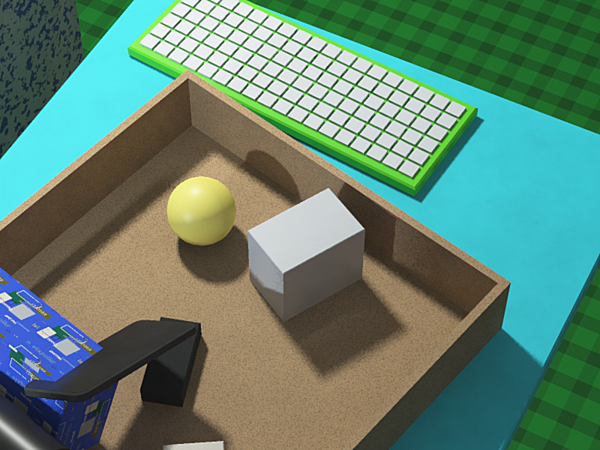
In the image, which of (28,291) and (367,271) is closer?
(28,291)

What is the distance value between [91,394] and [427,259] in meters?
0.366

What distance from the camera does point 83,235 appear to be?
4.865ft

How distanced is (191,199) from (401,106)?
0.270 meters

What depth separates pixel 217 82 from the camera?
5.217 feet

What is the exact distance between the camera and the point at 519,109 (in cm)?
158.8

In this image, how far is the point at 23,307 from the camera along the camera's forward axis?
4.338ft

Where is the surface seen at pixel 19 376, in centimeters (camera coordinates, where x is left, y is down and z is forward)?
(23.8, 12.8, 127.7)

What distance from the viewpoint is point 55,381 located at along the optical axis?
1251mm

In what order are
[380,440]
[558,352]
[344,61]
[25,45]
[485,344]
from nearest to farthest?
[380,440] < [485,344] < [344,61] < [25,45] < [558,352]

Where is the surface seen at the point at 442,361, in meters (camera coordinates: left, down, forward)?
(-0.126, 0.120, 1.329)

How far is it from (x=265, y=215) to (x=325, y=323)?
14.1 centimetres

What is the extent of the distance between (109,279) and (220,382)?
0.524ft

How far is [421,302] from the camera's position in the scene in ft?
4.712

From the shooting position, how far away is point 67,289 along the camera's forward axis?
4.737 ft

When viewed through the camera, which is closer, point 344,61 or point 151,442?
point 151,442

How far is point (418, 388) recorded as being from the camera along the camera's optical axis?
131.5cm
